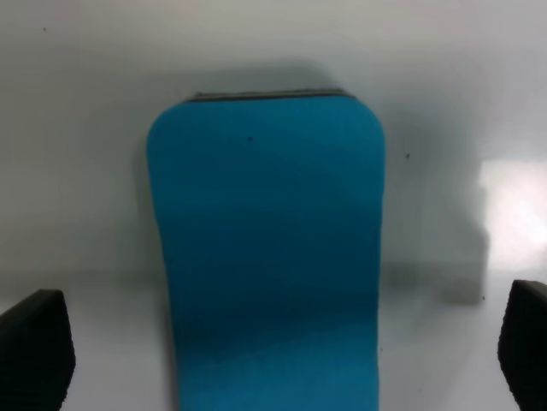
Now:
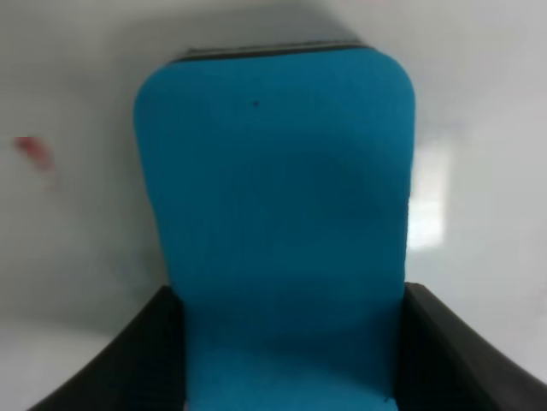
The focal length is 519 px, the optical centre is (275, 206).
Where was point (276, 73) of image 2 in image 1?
moved
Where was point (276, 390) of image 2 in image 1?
out of view
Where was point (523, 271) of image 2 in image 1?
out of view
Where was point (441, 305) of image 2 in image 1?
on the gripper
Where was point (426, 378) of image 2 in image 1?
on the gripper
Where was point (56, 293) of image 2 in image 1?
out of view
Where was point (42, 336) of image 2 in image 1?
out of view
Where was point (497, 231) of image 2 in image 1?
out of view
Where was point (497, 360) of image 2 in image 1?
on the gripper
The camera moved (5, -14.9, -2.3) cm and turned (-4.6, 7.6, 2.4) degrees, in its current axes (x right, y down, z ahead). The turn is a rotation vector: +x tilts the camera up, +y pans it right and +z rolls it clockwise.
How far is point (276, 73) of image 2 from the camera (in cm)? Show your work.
Match in image 1: it moved, so can't triangulate
Depth by eye ≈ 9.9 cm
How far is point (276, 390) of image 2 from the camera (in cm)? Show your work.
Match in image 1: out of view, so can't triangulate
Depth by eye ≈ 12.4 cm
